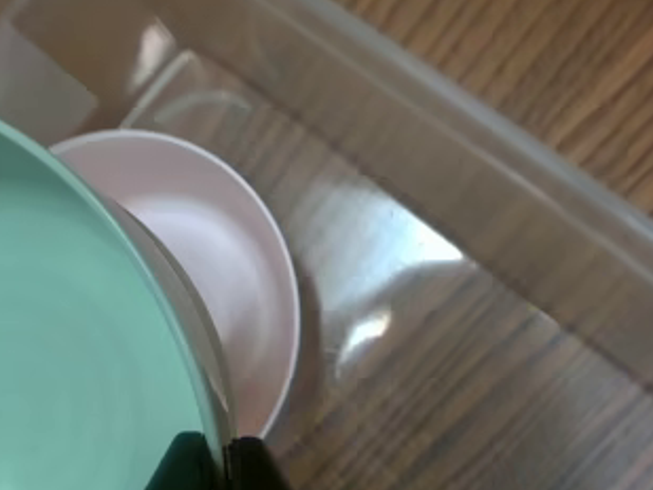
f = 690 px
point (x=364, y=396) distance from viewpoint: 24.5 centimetres.
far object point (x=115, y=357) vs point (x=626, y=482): Point (x=626, y=482).
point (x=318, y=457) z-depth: 24.5 centimetres.
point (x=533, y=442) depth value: 23.8 centimetres.
